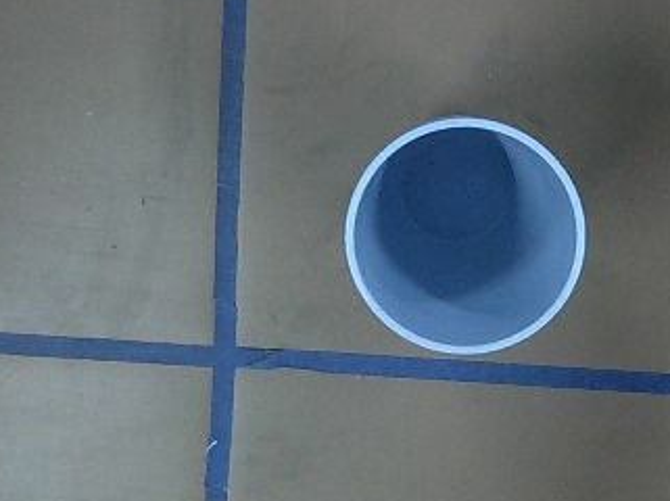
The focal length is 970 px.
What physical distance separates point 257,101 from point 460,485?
0.635ft

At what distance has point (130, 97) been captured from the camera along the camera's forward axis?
417 millimetres

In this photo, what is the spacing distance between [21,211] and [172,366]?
0.306 feet

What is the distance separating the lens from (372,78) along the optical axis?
15.99 inches

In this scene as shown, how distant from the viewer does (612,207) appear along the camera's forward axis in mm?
409

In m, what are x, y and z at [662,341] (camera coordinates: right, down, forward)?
(0.144, 0.040, 0.420)

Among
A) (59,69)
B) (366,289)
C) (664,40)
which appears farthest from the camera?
(59,69)

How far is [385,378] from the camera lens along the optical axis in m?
0.435

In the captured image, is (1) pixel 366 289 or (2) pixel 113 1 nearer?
(1) pixel 366 289

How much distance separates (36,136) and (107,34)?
0.054 meters

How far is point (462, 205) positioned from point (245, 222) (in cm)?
9.4

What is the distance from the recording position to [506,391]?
431 mm

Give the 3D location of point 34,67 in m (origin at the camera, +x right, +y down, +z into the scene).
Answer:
(-0.126, -0.077, 0.418)

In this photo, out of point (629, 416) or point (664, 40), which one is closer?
point (664, 40)

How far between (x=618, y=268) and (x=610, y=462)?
89mm

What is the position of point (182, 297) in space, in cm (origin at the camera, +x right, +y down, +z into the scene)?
(-6.6, 2.0, 43.5)

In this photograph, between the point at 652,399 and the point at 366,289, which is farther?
the point at 652,399

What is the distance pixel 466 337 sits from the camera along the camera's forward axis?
12.99 inches

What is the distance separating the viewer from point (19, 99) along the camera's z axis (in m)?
0.422

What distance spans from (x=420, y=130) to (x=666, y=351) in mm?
184

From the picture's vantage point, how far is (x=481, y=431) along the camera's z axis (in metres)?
0.436

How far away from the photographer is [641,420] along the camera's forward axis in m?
0.429

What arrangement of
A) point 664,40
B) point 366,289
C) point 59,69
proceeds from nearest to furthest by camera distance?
point 366,289, point 664,40, point 59,69
